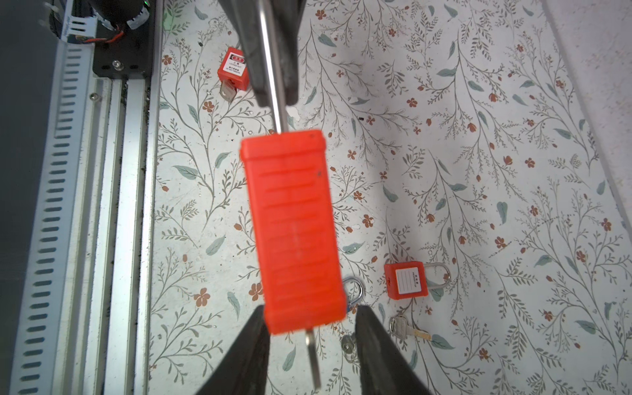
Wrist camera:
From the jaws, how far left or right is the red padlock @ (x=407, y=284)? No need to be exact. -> 0.12 m to the right
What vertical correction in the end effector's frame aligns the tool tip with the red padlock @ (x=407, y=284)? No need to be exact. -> 0.13 m down
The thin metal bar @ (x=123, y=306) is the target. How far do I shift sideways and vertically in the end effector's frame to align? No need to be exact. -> 0.22 m to the left, then 0.14 m down
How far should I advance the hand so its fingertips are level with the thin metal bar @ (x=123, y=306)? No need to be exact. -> Approx. 0.11 m
